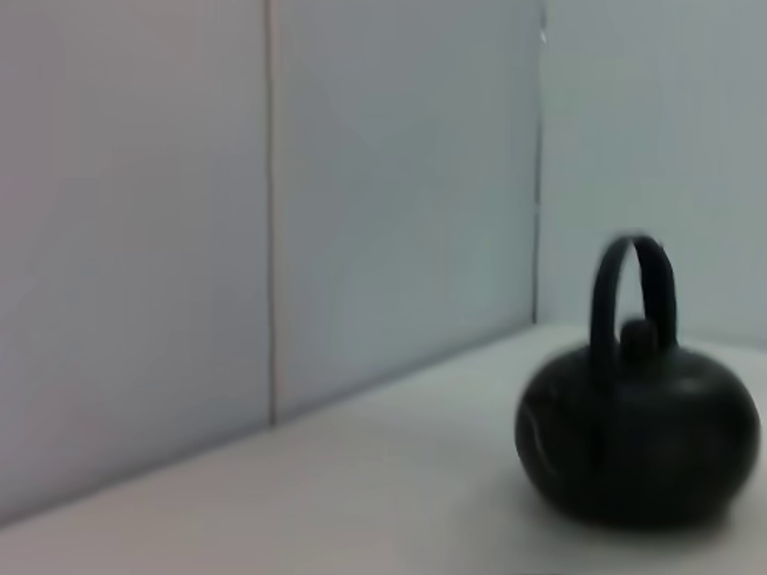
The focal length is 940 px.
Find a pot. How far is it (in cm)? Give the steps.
Position in the image: (639, 435)
Edges: (566, 351), (755, 461)
Size in pixels = sqrt((755 - 566)^2 + (461 - 351)^2) = 219 px
Real size: about 11.4 cm
Depth = focal length * real size / size in pixels = 940 * 11.4 / 219 = 48.9 cm
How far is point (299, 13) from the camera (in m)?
0.655
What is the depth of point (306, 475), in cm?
57.7
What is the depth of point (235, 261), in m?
0.626
